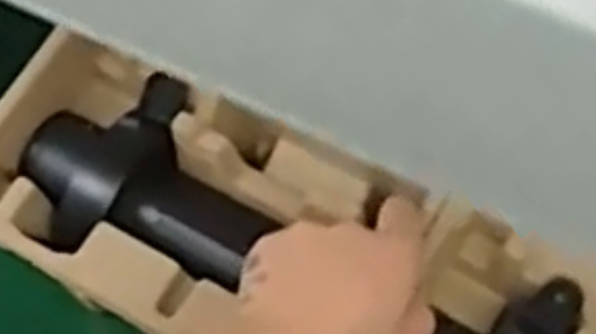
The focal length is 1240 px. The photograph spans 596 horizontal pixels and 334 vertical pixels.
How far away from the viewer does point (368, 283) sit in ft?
1.751

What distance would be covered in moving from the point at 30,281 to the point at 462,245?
290 millimetres

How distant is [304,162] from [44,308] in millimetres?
228

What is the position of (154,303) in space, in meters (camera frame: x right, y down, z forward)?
(-0.069, 0.066, 0.596)

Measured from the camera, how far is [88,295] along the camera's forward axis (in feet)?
1.977

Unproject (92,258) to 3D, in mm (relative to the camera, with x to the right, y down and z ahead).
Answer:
(-101, 45, 608)

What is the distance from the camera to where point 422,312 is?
57.4 centimetres

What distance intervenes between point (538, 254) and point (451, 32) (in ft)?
1.159

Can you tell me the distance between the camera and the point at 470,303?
2.096 feet

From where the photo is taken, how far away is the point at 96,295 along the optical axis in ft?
1.972

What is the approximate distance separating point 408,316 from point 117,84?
231mm

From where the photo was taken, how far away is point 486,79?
0.941 metres

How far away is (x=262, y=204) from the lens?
0.647 metres

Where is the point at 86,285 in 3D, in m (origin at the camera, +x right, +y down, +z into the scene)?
(-0.104, 0.058, 0.605)

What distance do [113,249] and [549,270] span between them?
212 mm

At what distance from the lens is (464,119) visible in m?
0.949

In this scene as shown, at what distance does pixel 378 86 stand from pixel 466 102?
0.220 feet

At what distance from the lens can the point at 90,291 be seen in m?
0.602
